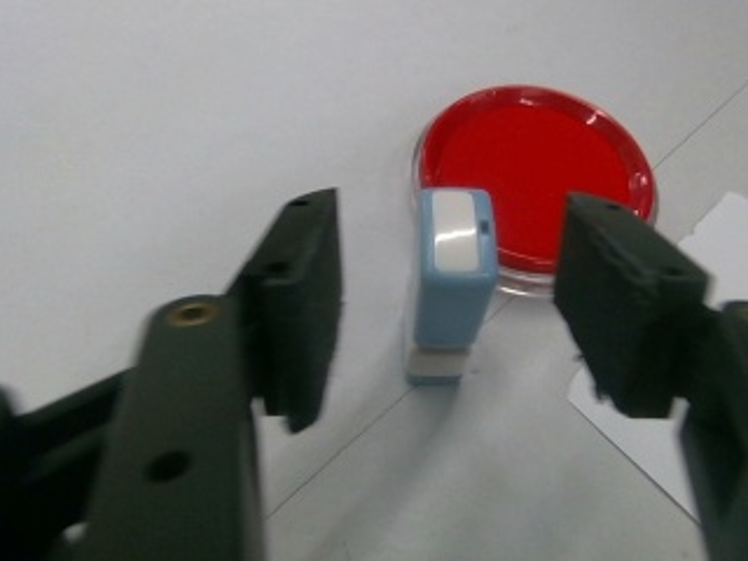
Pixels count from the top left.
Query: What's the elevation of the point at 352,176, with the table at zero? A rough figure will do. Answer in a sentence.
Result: It's 0.00 meters up.
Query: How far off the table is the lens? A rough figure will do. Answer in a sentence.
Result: The camera is at 0.13 meters.
